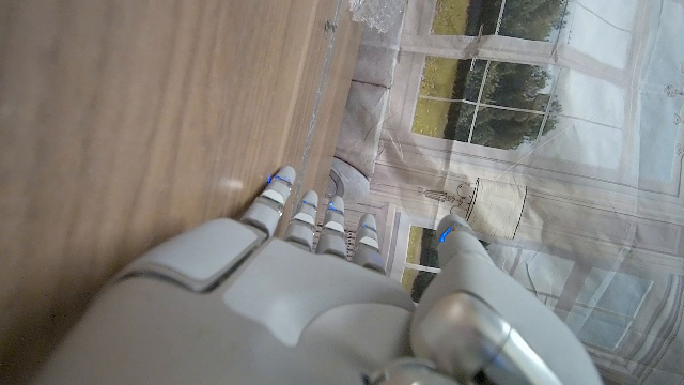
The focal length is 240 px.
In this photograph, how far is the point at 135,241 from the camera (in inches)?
3.07

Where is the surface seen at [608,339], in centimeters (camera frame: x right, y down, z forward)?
(60.1, 29.3, 54.5)

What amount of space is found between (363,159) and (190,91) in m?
0.485

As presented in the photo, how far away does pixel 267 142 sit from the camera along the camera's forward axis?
6.37 inches

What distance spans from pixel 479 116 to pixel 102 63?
587 mm

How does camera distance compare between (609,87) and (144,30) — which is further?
(609,87)

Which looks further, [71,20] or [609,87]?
[609,87]

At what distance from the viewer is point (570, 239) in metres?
0.519

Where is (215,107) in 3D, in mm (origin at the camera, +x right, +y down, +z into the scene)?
(-55, -37, 100)

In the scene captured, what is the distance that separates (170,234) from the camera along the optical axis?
9.3 cm

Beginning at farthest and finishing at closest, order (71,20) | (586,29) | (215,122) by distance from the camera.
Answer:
(586,29), (215,122), (71,20)

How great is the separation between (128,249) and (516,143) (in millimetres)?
625

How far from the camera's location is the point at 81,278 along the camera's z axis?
0.064 metres

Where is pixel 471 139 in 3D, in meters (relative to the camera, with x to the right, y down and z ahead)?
(0.274, -0.124, 0.519)

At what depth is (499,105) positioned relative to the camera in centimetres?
50.2

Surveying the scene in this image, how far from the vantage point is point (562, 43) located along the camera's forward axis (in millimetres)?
468

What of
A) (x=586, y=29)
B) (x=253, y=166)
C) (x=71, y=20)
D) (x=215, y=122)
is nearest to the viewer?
(x=71, y=20)

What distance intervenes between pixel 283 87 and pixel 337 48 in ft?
0.589

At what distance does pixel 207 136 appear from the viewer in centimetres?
10.1

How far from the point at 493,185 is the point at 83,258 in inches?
24.05

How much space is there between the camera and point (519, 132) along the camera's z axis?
0.503 m

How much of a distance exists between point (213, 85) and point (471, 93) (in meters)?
0.550
